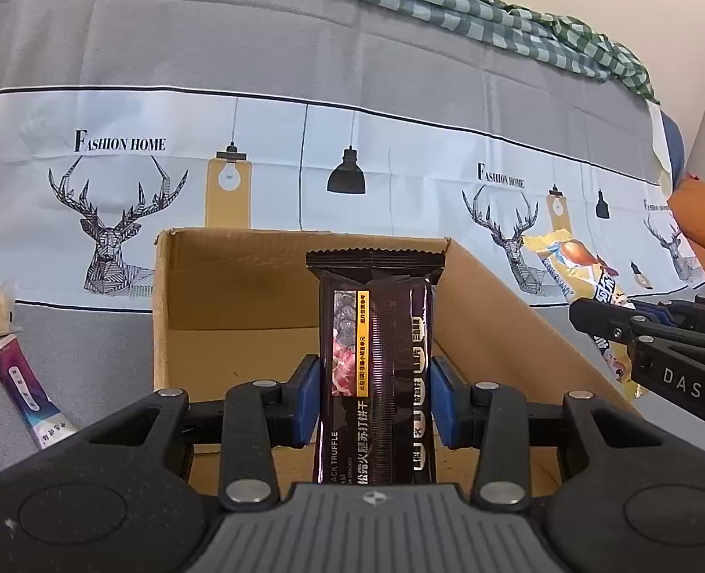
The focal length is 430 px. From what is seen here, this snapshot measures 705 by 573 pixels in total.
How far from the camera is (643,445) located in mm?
69

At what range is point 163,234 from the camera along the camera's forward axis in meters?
0.305

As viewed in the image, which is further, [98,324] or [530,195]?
[530,195]

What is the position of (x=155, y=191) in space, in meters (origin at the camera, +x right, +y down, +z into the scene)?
(-0.254, -0.117, 0.503)

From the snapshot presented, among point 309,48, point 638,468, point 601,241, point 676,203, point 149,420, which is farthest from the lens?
point 676,203

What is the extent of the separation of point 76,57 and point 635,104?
128.3 centimetres

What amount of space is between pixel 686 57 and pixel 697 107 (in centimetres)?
32.3

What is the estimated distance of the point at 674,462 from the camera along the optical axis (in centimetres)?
5.7

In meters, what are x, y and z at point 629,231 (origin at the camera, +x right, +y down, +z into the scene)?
(0.665, -0.126, 0.882)

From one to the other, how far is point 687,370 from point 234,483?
0.160 meters

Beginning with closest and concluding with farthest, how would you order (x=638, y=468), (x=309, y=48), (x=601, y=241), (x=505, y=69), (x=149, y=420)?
1. (x=638, y=468)
2. (x=149, y=420)
3. (x=309, y=48)
4. (x=505, y=69)
5. (x=601, y=241)

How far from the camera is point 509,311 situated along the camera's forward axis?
365 millimetres

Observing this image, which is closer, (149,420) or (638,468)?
(638,468)

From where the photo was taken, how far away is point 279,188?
1.888 feet

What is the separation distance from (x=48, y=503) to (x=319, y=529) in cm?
4.5

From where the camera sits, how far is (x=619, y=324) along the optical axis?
0.191 meters

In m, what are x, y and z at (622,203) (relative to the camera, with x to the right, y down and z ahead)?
(0.658, -0.196, 0.894)

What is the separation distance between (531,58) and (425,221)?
1.425 feet

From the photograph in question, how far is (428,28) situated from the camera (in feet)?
2.004

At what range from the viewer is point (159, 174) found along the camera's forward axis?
0.501m

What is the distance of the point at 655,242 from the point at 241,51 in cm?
104.2

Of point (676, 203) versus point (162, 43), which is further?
point (676, 203)

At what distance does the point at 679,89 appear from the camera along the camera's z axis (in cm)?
122.1
